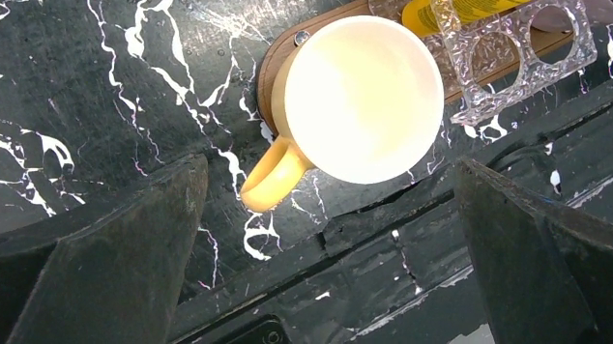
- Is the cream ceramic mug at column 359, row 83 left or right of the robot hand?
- right
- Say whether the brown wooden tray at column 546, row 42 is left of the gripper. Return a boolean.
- false
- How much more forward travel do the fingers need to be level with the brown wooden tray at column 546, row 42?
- 13.7 centimeters
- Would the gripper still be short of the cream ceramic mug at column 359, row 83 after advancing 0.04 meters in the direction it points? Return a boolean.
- true
